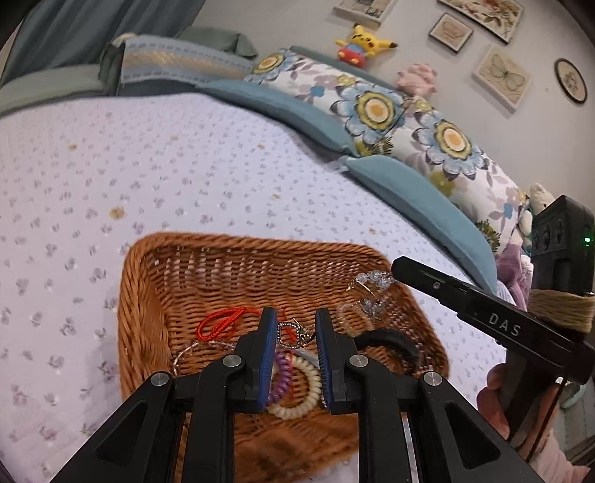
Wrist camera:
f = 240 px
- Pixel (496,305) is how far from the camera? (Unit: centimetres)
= 9.9
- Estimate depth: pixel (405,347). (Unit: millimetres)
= 167
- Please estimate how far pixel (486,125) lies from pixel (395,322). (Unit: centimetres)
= 117.5
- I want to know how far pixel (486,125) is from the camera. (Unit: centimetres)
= 79.8
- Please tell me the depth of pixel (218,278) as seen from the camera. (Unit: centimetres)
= 21.0
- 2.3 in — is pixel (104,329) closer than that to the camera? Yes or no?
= No.
